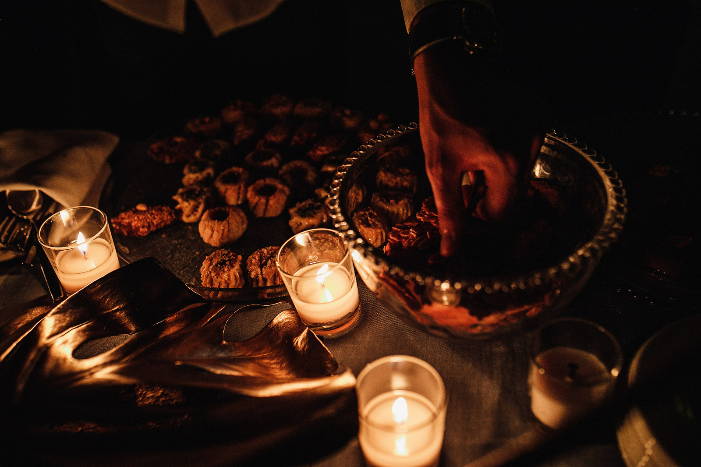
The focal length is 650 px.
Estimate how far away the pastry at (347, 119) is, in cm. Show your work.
Edges: (330, 115), (364, 120)
True size ≈ 4.7 cm
Size in pixels = √((364 − 330)² + (120 − 115)²) = 34 px
Depth = focal length × true size ÷ size in pixels = 650 × 4.7 ÷ 34 = 89.9 cm
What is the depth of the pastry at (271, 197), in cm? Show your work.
Edges: (246, 194), (289, 194)
True size ≈ 5.2 cm
Size in pixels = 289 − 246 = 43 px
Depth = focal length × true size ÷ size in pixels = 650 × 5.2 ÷ 43 = 78.6 cm
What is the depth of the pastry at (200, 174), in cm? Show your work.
Edges: (183, 172), (214, 172)
True size ≈ 4.1 cm
Size in pixels = 214 − 183 = 31 px
Depth = focal length × true size ÷ size in pixels = 650 × 4.1 ÷ 31 = 86.0 cm
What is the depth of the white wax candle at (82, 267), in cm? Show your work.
Edges: (57, 276), (114, 248)
True size ≈ 6.6 cm
Size in pixels = √((114 − 57)² + (276 − 248)²) = 64 px
Depth = focal length × true size ÷ size in pixels = 650 × 6.6 ÷ 64 = 67.0 cm
